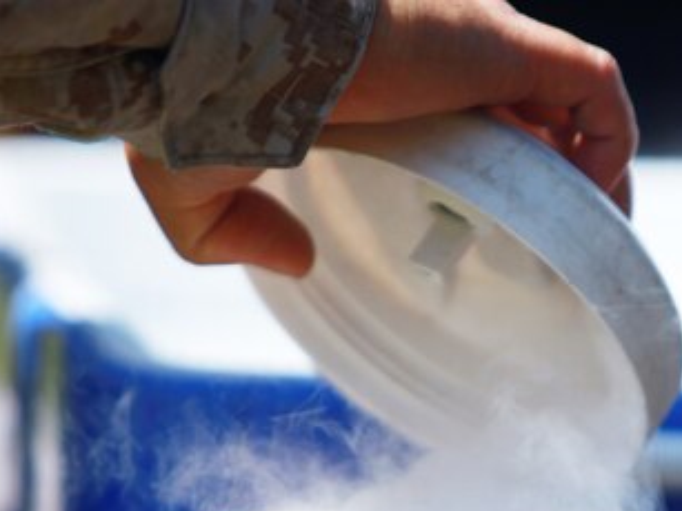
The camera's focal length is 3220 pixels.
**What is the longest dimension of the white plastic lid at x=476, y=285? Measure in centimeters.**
16.7cm

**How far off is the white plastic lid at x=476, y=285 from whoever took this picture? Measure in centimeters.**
119.7cm

